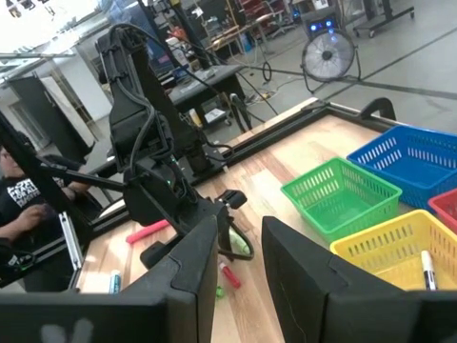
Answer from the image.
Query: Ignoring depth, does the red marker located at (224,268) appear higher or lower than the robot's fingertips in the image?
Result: The red marker located at (224,268) is lower in the image.
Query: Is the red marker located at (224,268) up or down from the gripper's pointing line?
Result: It's down in the gripper's frame.
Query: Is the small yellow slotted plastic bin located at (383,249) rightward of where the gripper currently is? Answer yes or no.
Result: yes
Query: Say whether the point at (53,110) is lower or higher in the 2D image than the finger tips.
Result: The point at (53,110) is higher in the 2D image.
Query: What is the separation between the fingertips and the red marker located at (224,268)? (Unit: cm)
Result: Roughly 40 centimeters.
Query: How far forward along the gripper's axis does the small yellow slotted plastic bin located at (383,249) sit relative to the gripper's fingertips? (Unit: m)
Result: Looks like 0.21 meters.
